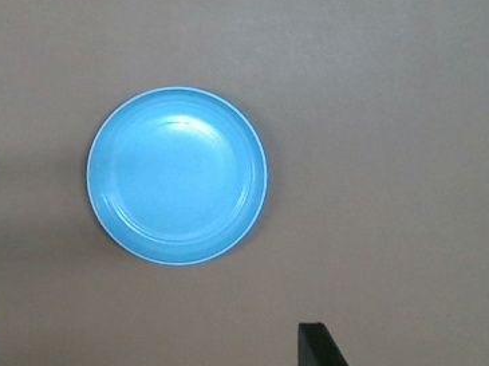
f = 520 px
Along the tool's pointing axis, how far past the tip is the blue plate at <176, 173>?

about 42.1 cm

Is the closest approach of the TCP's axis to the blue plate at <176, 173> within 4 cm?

yes

